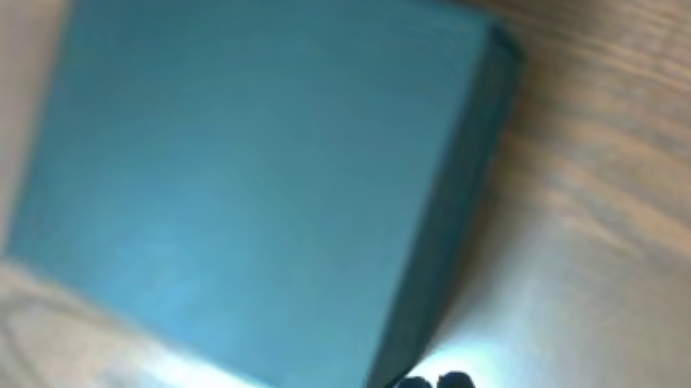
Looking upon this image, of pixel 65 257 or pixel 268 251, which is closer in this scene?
pixel 268 251

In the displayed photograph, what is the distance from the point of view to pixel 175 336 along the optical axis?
11.95 inches

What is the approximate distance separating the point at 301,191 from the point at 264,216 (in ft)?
0.070

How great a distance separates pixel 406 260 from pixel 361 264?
19 mm

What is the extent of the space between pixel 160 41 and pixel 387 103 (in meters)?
0.115

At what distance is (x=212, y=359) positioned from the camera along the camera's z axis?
0.296 metres

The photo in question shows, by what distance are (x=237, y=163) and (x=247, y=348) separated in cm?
8.2

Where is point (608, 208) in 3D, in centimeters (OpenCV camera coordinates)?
(12.9, 0.7, 29.5)

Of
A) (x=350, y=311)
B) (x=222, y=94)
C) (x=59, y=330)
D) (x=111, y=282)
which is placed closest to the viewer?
(x=350, y=311)

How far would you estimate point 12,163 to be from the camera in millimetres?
467

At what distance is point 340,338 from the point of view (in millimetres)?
268

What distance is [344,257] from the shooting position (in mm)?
265

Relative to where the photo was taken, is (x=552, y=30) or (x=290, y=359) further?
(x=552, y=30)

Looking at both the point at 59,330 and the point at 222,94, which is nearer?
the point at 222,94

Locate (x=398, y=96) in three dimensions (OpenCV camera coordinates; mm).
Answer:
(22, -39, 252)

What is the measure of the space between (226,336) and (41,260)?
0.362ft

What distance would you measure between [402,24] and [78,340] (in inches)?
12.97

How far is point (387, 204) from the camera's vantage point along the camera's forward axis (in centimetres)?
25.6

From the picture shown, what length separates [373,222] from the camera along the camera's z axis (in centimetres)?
25.9

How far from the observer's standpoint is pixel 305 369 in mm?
276

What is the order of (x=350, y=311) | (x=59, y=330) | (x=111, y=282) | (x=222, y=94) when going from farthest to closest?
(x=59, y=330) → (x=111, y=282) → (x=222, y=94) → (x=350, y=311)

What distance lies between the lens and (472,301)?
32.7cm

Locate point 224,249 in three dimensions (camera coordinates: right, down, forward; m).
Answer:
(-0.053, 0.025, 0.290)
